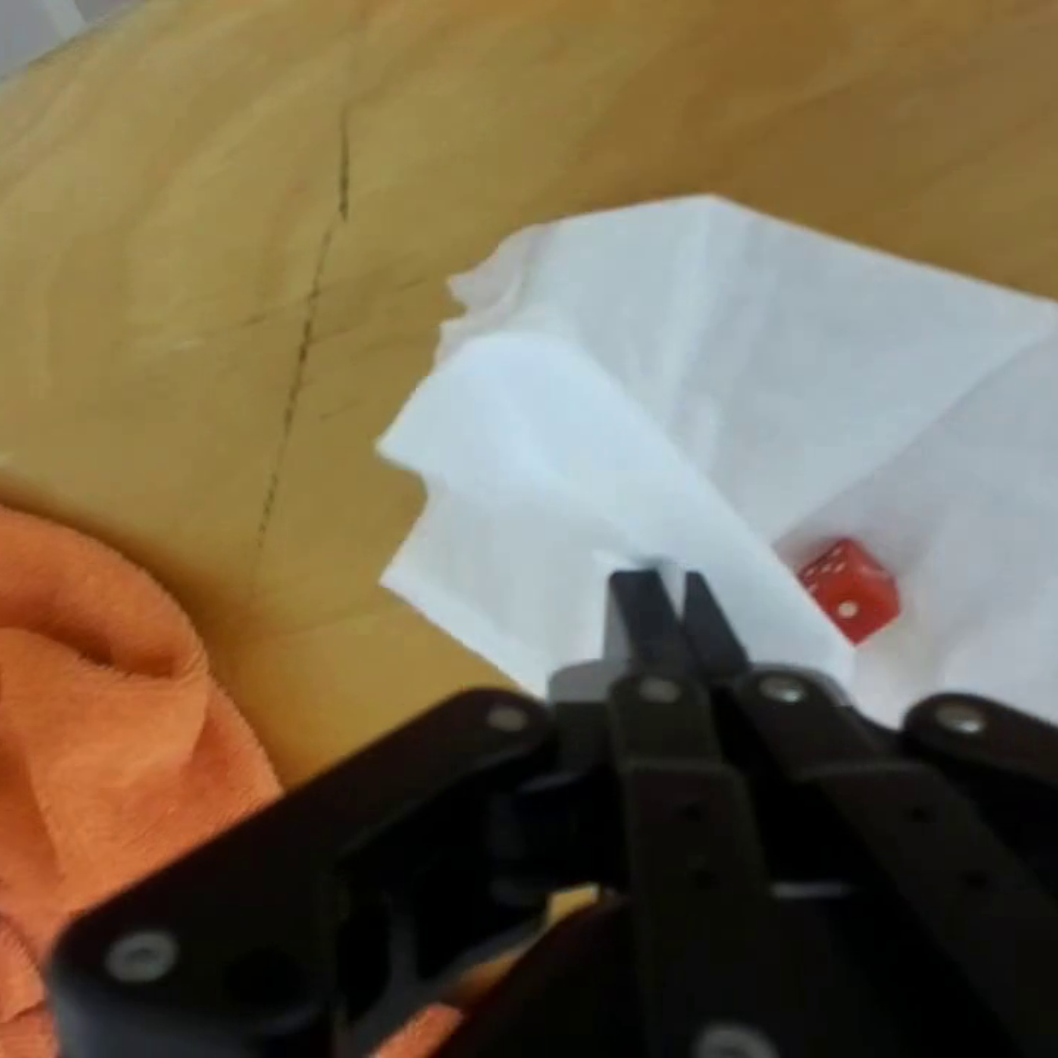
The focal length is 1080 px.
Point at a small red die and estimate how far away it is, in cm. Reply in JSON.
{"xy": [845, 578], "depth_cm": 22.1}
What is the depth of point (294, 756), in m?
0.30
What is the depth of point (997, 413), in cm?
21.2
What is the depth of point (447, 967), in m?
0.12
